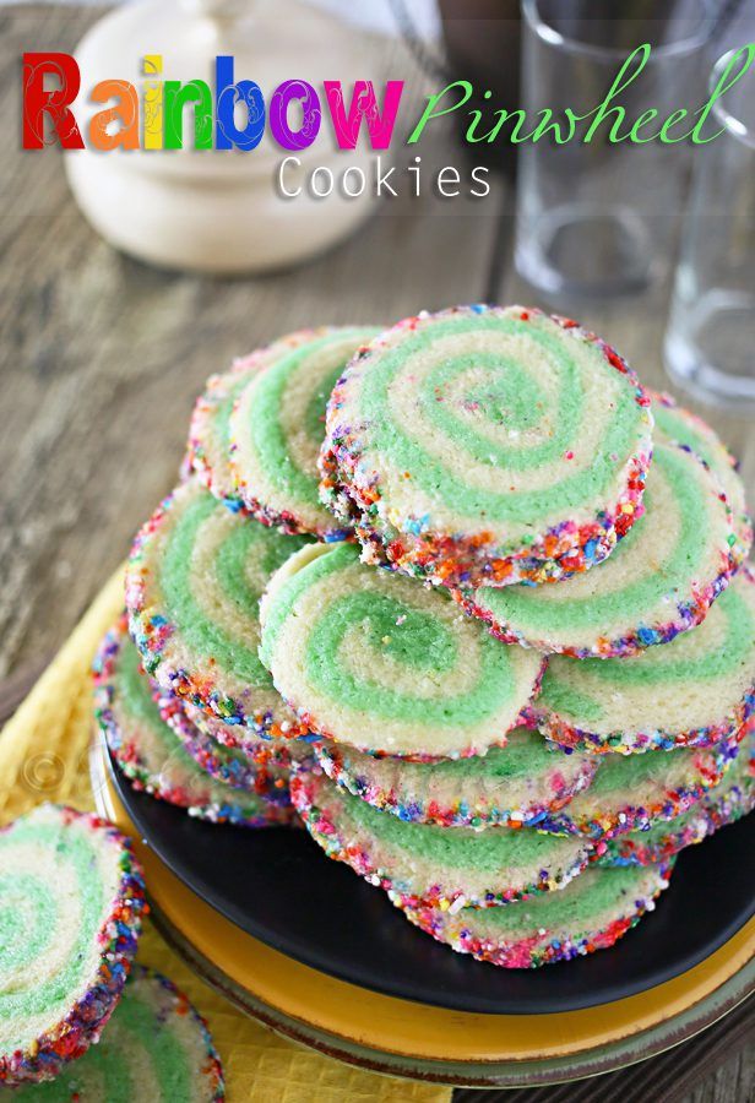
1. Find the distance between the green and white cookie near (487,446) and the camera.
About 38.5 centimetres
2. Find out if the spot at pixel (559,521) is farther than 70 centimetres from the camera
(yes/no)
No
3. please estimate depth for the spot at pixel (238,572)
About 41.9 centimetres
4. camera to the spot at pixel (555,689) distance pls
About 39.4 centimetres
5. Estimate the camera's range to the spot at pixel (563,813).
About 39.7 centimetres
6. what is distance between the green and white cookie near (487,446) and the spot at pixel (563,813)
About 7.5 centimetres
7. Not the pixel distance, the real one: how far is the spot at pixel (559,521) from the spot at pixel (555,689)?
About 3.7 centimetres
